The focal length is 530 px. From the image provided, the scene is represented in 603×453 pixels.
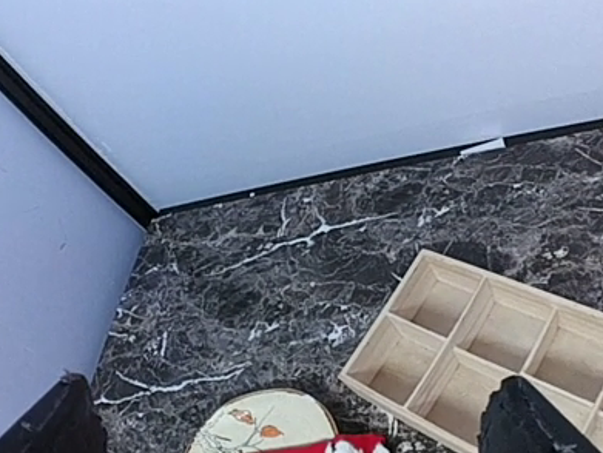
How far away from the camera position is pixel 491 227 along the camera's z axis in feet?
1.90

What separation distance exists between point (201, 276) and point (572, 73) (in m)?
0.58

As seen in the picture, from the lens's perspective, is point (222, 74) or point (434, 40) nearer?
point (434, 40)

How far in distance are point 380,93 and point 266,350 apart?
1.150 feet

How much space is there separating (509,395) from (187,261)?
75.6cm

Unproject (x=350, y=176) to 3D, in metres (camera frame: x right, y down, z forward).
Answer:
(0.069, -0.070, 0.740)

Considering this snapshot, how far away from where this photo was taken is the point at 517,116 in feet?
2.07

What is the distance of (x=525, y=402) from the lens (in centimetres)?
6.8

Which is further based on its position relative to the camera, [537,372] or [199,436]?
[199,436]

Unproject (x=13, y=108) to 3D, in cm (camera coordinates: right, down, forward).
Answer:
(-45.7, -18.8, 74.1)

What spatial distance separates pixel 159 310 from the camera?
76.2cm

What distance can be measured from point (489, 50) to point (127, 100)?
20.12 inches

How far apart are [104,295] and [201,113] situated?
363 millimetres

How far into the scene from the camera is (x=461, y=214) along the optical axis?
1.994 feet

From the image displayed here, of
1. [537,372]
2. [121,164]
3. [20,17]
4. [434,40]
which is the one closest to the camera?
[537,372]

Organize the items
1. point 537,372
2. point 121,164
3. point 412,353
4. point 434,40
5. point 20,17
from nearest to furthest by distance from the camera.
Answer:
point 537,372
point 412,353
point 434,40
point 20,17
point 121,164

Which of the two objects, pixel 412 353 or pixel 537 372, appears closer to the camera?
pixel 537 372

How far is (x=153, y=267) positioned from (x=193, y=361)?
220 millimetres

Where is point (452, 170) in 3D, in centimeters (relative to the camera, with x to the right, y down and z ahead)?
(19.4, -7.2, 65.7)

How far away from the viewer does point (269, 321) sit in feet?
2.13

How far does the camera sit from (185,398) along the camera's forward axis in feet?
2.09

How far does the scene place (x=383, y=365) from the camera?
0.54 m

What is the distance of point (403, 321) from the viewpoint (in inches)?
19.70
